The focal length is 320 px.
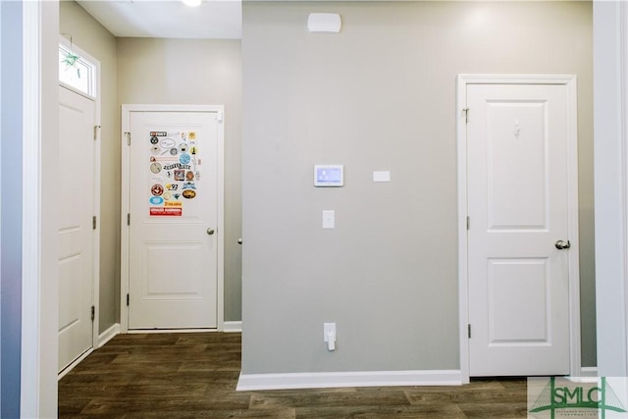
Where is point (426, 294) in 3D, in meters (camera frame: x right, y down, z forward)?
(0.78, 0.60, 2.27)

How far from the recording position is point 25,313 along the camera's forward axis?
1.12m

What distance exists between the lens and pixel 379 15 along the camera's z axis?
7.38 feet

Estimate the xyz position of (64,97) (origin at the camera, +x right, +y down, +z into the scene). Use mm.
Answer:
(-1843, -826, 2398)

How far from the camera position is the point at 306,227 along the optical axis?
225cm

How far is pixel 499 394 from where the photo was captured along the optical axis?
2113mm

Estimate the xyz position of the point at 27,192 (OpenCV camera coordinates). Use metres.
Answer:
(-0.99, -0.06, 1.12)

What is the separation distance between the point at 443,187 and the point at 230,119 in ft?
6.75

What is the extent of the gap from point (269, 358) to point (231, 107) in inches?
89.1

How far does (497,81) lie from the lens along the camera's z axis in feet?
7.44

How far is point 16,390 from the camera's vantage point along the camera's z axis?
3.68 feet

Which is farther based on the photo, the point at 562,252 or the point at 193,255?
the point at 193,255

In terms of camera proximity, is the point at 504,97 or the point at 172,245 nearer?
the point at 504,97

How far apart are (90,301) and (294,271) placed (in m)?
1.86

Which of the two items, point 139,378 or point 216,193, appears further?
point 216,193

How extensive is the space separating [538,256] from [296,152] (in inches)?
72.6

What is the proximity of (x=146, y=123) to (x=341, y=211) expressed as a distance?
2146 millimetres

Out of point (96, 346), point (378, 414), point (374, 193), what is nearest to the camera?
point (378, 414)

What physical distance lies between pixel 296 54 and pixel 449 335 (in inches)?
87.2

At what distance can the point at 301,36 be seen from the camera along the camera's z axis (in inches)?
87.6

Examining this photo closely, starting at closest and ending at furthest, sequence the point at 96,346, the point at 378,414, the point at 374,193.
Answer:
1. the point at 378,414
2. the point at 374,193
3. the point at 96,346

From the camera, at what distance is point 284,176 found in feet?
7.36

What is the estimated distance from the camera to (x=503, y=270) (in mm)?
2283
